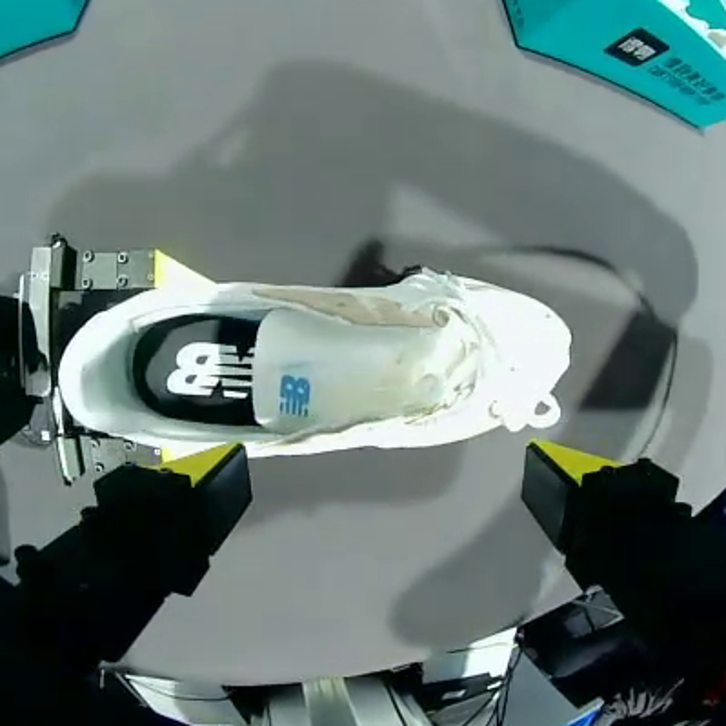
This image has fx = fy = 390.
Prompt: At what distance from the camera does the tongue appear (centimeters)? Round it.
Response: 16

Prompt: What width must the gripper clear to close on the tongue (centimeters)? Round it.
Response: 4

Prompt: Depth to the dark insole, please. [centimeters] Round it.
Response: 18

